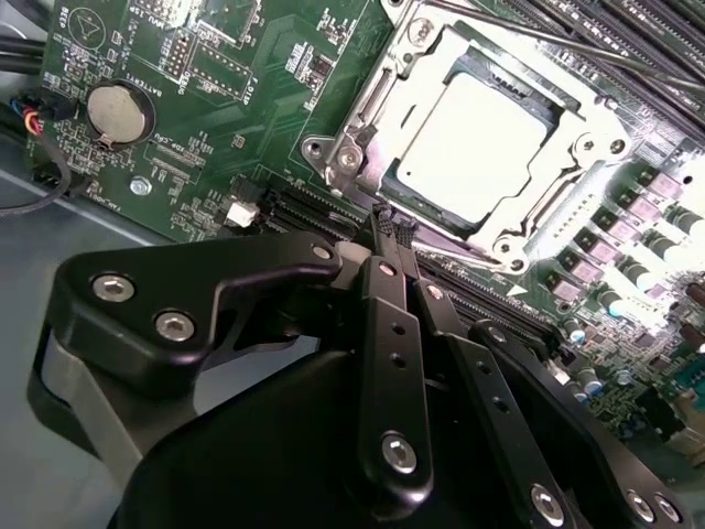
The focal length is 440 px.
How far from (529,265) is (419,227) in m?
0.050

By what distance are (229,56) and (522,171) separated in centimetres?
10.9

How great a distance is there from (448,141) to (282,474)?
0.121 m

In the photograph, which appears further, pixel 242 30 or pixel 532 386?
pixel 242 30

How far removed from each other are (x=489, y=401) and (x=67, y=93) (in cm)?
17.0

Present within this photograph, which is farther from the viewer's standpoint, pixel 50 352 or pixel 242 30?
pixel 242 30

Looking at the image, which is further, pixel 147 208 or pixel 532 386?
pixel 147 208

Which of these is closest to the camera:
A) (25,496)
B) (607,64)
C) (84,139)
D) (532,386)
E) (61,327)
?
(61,327)

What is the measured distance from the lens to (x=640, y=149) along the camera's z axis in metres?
0.156

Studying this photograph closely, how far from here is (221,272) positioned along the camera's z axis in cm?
8.9

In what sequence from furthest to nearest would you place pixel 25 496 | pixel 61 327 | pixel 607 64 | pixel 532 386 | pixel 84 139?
pixel 25 496 → pixel 84 139 → pixel 607 64 → pixel 532 386 → pixel 61 327

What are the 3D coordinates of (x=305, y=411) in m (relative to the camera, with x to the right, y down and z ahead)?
(-0.008, 0.026, 0.075)

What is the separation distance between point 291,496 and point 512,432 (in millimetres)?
42

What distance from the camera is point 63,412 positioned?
0.254ft

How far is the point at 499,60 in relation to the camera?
14.2 cm

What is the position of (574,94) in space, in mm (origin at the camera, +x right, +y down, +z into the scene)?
(76, -57, 147)

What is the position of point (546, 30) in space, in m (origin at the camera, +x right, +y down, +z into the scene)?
(0.063, -0.074, 0.138)

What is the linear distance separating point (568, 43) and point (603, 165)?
0.154 feet

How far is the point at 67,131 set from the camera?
161 mm

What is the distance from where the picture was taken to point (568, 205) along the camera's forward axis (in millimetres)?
165

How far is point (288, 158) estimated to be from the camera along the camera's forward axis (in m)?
0.162

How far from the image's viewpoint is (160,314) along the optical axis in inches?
2.87

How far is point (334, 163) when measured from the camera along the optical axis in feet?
0.516
